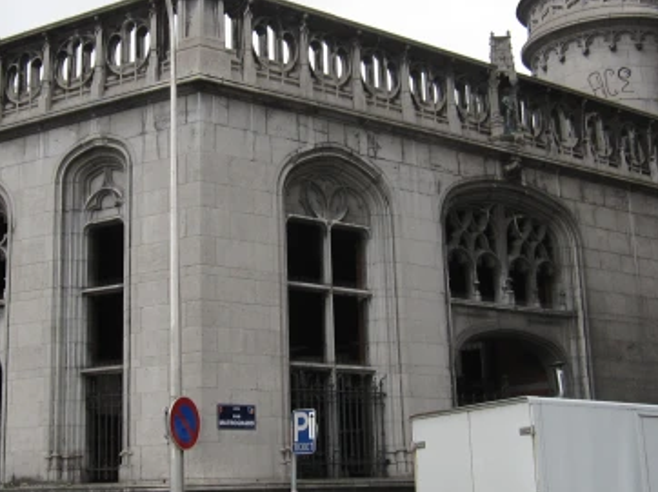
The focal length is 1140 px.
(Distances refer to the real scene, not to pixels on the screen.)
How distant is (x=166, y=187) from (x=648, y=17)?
66.2 ft

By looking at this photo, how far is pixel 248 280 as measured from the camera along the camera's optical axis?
54.6ft

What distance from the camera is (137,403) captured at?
16221 mm

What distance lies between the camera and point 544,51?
110 ft

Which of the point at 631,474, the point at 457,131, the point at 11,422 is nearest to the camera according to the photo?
the point at 631,474

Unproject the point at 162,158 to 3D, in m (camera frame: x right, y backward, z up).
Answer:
(-2.49, -16.90, 1.31)

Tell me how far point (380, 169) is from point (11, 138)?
6.16 m

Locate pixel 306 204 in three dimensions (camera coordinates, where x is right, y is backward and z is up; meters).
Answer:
(-0.37, -18.27, 0.67)

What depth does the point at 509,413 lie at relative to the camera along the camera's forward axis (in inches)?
550

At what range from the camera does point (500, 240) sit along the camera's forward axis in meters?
21.1

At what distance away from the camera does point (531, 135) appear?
22131 millimetres

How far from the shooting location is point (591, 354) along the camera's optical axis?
71.3ft

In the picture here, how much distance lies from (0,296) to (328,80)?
664cm

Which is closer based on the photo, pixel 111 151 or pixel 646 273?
pixel 111 151

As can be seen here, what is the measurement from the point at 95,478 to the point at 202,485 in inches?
96.4

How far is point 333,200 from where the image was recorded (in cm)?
1857

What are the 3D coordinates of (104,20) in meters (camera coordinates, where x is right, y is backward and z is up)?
(-3.62, -18.10, 3.64)

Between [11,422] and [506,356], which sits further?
[506,356]

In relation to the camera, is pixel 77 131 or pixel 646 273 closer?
pixel 77 131

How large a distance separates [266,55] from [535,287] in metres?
7.11

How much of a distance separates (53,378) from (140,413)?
1.87m

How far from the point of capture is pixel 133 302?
16.6m

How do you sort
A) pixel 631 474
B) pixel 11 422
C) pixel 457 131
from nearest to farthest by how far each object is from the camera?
1. pixel 631 474
2. pixel 11 422
3. pixel 457 131
